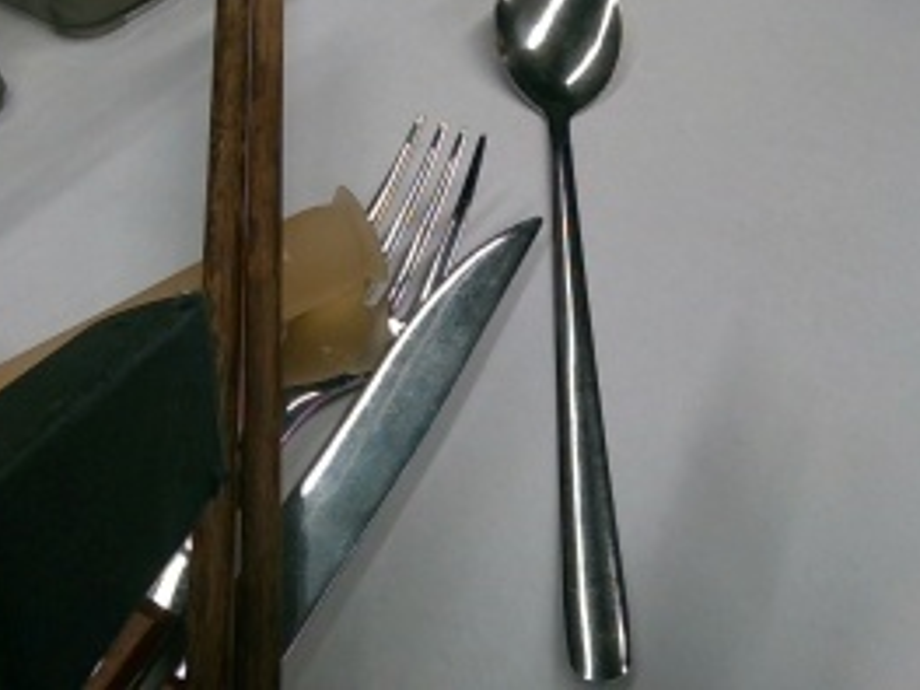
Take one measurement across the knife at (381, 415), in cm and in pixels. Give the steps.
Actual size ≈ 1.4 cm
Edge pixels: (358, 401), (421, 440)
Size in the image = √((421 − 358)² + (440 − 401)²) = 74 px
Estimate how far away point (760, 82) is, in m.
0.222
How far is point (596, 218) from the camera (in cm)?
18.1
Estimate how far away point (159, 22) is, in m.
0.211
